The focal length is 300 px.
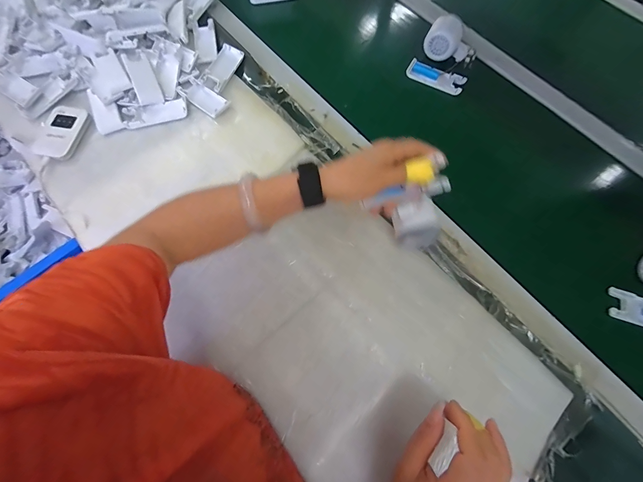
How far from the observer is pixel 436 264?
0.423 metres

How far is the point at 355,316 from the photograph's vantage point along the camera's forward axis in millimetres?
398

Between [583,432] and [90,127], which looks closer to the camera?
[583,432]

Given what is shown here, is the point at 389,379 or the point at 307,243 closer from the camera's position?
the point at 389,379

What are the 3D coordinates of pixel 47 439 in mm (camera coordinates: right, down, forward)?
(-126, 91, 137)

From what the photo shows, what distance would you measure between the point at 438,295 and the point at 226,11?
25.93 inches

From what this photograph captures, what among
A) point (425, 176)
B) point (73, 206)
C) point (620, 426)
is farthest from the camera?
point (73, 206)

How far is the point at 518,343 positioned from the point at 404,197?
9.40 inches

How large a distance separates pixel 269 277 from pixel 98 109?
1.340ft

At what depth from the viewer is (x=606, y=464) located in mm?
357

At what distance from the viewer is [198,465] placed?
0.202m

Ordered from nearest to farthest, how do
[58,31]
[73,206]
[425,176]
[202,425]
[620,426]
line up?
[202,425] < [425,176] < [620,426] < [73,206] < [58,31]

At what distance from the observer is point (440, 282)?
41.0 cm

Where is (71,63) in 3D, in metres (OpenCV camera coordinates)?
(-0.428, -0.304, 0.511)

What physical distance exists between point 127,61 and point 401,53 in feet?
2.043

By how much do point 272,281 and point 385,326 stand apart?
16.2 centimetres

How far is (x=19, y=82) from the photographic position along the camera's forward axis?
0.510 metres

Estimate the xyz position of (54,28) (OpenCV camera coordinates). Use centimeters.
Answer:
(-46.8, -37.4, 52.3)

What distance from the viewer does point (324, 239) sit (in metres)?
0.421

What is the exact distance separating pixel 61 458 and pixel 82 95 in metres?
0.589

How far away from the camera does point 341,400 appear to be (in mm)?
365

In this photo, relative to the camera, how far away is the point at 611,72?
104.8 cm
